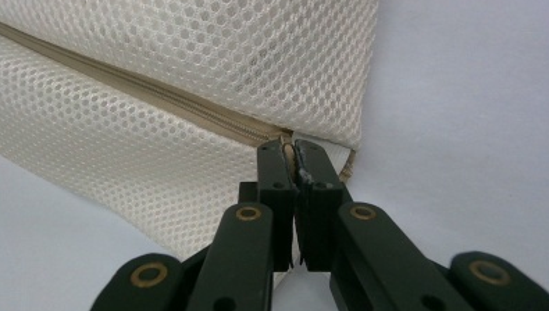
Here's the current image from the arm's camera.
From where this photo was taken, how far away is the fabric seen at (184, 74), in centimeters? 12.2 centimeters
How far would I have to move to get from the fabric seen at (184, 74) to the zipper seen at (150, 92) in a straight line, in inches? 0.7 inches
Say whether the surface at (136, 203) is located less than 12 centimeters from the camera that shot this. Nope
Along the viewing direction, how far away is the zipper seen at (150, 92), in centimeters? 12.8 centimeters
